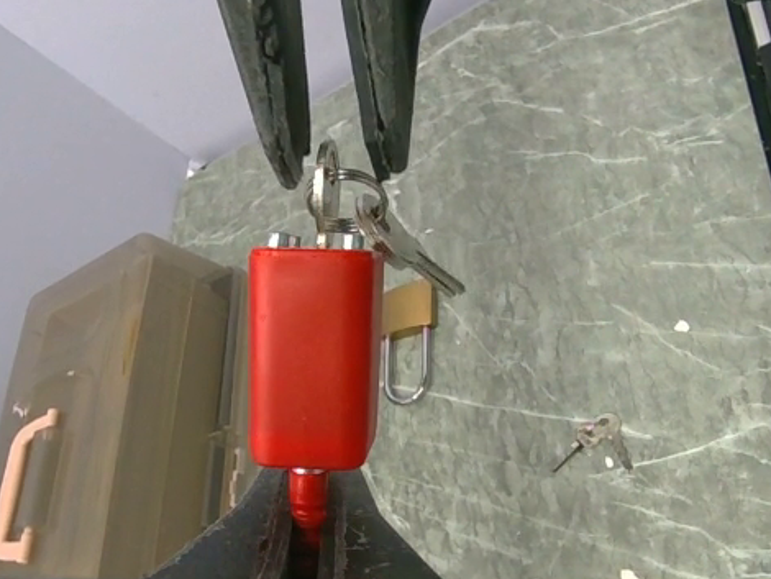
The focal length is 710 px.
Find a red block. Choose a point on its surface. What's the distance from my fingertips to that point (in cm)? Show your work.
Where the fingertips would meet: at (321, 468), depth ~ 14.9 cm
Red block: at (315, 286), depth ~ 9.6 cm
Forward = object depth - fingertip depth = 9.6 - 14.9 = -5.3 cm
Right of the fingertips ~ 0.1 cm
Down from the fingertips ~ -3.1 cm
Distance = sqrt(forward**2 + right**2 + down**2) = sqrt((-5.3)**2 + 0.1**2 + (-3.1)**2) = 6.1 cm
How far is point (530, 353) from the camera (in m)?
0.558
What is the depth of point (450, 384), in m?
0.598
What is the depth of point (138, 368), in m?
0.554
